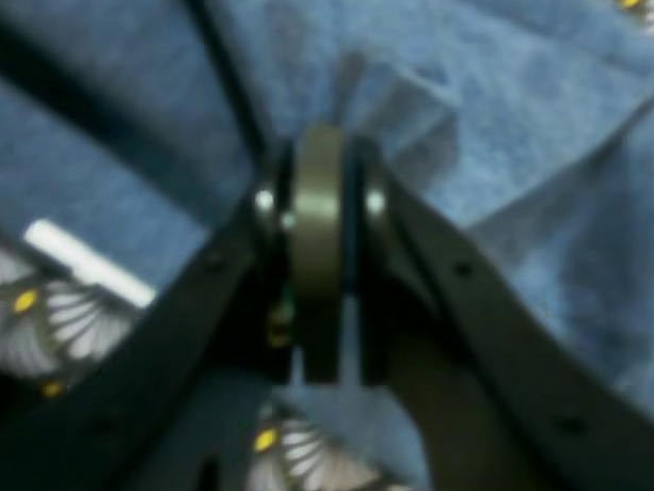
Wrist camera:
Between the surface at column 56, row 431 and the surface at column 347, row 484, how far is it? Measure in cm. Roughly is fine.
14 centimetres
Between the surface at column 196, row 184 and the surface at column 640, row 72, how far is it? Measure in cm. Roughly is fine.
13 centimetres
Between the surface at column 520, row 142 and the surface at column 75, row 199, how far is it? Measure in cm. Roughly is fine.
12 centimetres
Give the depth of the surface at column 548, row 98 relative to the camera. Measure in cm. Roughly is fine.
16 centimetres
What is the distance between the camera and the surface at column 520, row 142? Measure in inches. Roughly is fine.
6 inches
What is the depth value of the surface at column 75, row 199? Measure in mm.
155 millimetres
